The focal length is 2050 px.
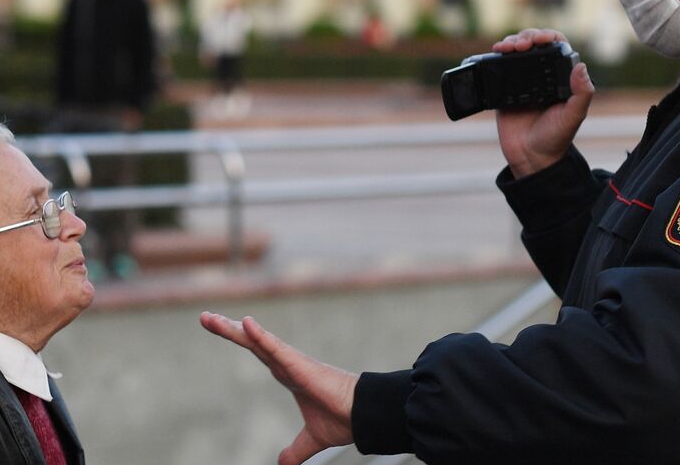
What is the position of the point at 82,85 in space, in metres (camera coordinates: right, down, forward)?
(-1.41, -0.81, 11.31)

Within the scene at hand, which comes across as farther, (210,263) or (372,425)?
(210,263)

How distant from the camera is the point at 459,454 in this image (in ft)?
8.59

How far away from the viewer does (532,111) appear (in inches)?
133

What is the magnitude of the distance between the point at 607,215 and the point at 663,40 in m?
0.27

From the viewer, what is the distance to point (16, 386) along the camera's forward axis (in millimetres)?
3110

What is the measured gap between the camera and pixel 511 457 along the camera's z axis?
2603 millimetres

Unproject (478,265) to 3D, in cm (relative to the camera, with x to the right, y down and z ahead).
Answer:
(77, 18, 1136)

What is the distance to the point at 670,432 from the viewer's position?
8.35 feet

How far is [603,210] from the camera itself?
119 inches

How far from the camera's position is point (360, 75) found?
141 ft

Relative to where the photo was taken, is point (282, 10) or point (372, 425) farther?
point (282, 10)

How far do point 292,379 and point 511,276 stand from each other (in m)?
8.65

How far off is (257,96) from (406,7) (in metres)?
26.0

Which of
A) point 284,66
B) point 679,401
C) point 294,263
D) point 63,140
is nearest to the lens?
point 679,401

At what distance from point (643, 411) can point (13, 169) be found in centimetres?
109

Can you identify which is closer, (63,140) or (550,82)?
(550,82)

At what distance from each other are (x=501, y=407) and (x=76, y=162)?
723 centimetres

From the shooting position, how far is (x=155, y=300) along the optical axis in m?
9.91

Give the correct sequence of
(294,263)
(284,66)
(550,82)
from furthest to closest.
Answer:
1. (284,66)
2. (294,263)
3. (550,82)

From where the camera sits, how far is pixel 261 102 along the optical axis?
37.4 meters

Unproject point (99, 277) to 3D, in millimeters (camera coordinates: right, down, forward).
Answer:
(-1202, 225, 10272)

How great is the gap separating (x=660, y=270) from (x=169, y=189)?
26.2 feet
